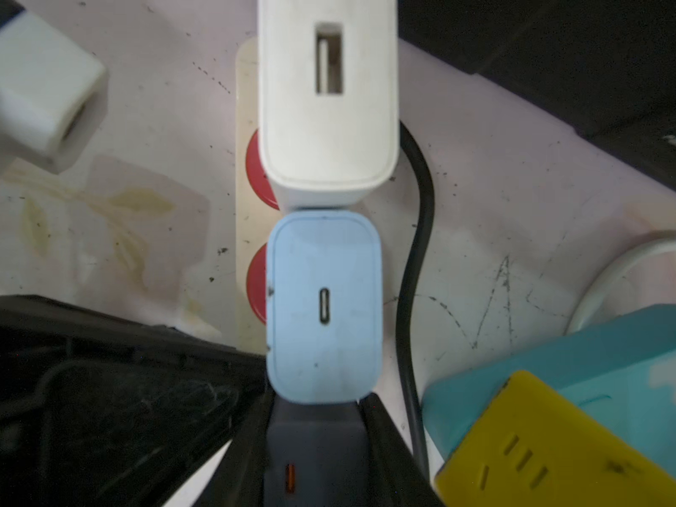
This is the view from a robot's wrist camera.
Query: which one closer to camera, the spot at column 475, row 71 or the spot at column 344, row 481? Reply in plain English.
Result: Pretty sure it's the spot at column 344, row 481.
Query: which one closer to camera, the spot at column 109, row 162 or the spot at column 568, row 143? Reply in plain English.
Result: Pretty sure it's the spot at column 109, row 162.
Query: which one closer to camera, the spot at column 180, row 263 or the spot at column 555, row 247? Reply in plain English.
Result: Pretty sure it's the spot at column 180, row 263.
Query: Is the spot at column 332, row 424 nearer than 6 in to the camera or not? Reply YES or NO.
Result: YES
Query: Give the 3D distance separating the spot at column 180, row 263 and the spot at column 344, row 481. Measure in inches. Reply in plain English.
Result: I get 4.2 in.
